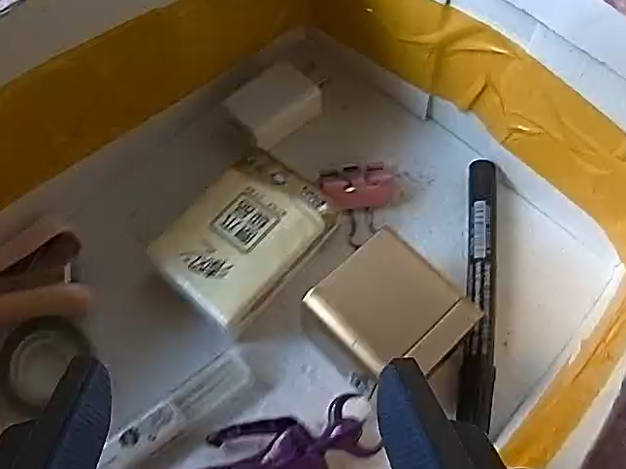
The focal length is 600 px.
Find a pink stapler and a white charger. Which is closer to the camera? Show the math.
Pink stapler: at (30, 271), depth: about 26.0 cm
White charger: at (278, 101), depth: about 29.0 cm
Depths: 26.0 < 29.0
Closer: pink stapler
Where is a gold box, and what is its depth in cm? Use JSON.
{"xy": [389, 300], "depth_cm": 20.7}
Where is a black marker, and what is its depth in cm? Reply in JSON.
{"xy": [481, 237], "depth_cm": 24.9}
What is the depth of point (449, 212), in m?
0.271
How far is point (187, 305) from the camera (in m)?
0.265
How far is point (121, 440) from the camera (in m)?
0.229
